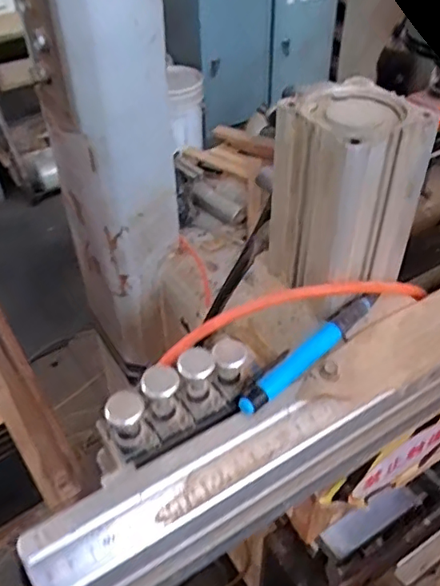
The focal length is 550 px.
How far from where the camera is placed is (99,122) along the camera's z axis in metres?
0.740

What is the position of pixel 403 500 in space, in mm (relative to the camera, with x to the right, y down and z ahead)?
(170, 192, 516)

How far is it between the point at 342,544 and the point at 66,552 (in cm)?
32.7

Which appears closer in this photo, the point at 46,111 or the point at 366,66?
the point at 46,111

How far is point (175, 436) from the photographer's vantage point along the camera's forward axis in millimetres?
292

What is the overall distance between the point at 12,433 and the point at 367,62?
3.592 feet

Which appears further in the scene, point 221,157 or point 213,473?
point 221,157

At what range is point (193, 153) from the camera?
1228 mm

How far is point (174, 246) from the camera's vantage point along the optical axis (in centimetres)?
97.9

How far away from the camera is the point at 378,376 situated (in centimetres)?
31.4

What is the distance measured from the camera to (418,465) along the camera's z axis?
453 millimetres

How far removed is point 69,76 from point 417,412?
0.597m

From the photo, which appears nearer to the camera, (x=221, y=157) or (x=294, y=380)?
(x=294, y=380)

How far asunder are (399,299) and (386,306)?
0.011 metres

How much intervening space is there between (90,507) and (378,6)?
4.101 feet

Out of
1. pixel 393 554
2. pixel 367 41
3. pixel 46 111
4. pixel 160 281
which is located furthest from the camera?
pixel 367 41

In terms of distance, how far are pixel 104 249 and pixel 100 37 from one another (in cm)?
36.4

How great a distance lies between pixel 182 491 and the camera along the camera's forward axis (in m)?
0.277

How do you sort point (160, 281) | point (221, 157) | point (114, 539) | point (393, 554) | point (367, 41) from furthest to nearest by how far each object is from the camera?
point (367, 41) > point (221, 157) > point (160, 281) > point (393, 554) > point (114, 539)

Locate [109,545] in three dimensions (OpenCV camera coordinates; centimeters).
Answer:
(-5.2, 11.9, 26.0)

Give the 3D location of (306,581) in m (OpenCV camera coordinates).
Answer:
(0.086, 0.285, 0.550)

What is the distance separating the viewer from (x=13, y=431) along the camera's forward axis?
73.7 centimetres

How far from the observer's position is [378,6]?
119.8cm
